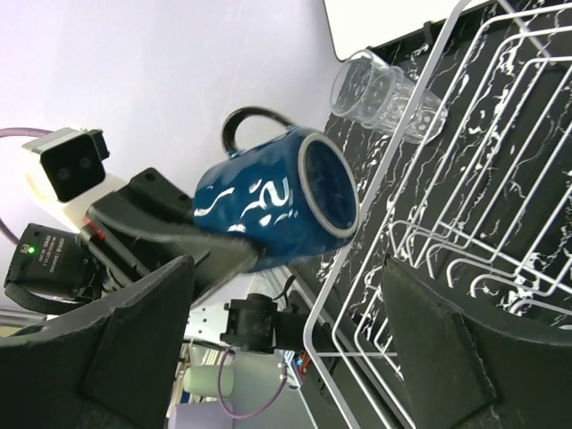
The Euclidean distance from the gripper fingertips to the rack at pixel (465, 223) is 32 cm.
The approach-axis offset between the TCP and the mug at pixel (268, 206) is 5 cm.
